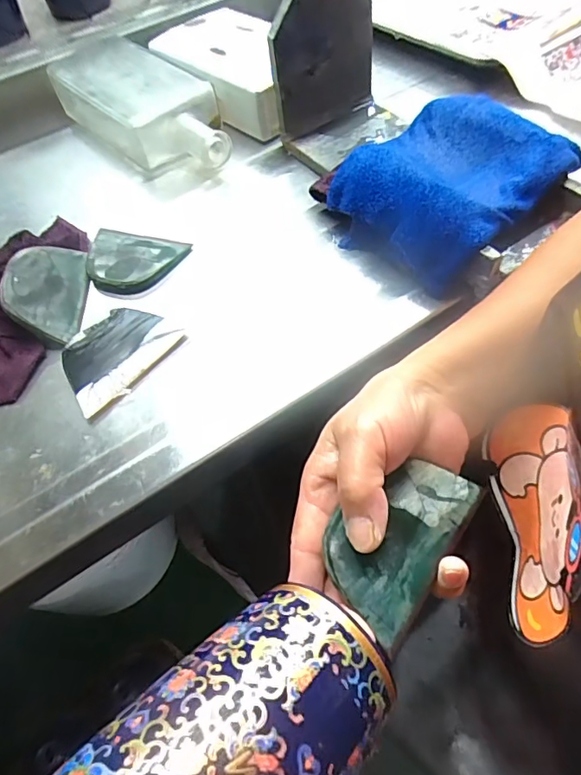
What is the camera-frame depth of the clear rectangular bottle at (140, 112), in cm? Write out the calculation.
Opposite edges: (50, 64), (227, 161)
Actual size across the line of sight ≈ 19.2 cm
Apparent size = √((227 - 50)² + (161 - 64)²) = 202 px
Focal length ≈ 500 px
Depth = focal length × actual size / apparent size = 500 × 19.2 / 202 = 47.5 cm
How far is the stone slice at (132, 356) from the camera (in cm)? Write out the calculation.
Opposite edges: (78, 404), (184, 330)
Actual size across the line of sight ≈ 8.8 cm
Apparent size = √((184 - 78)² + (404 - 330)²) = 129 px
Depth = focal length × actual size / apparent size = 500 × 8.8 / 129 = 34.1 cm
